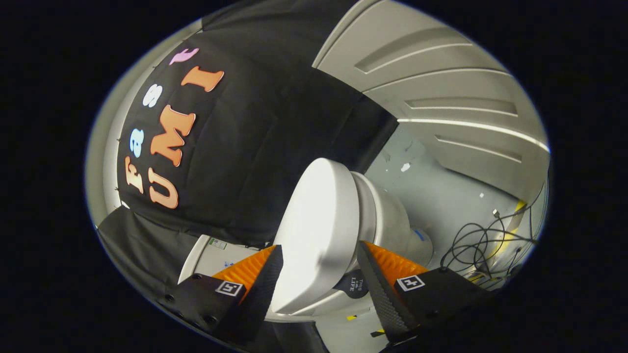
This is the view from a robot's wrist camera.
[request] farther from camera: the grey floor at pixel (441, 195) or the point at (366, 78)?
[reply] grey floor at pixel (441, 195)
[request] How far into the scene is the point at (309, 154), counting from the camera? (Unit: m)
[reply] 0.900
[request] the depth at the point at (351, 104)? (Unit: m)
[reply] 0.794
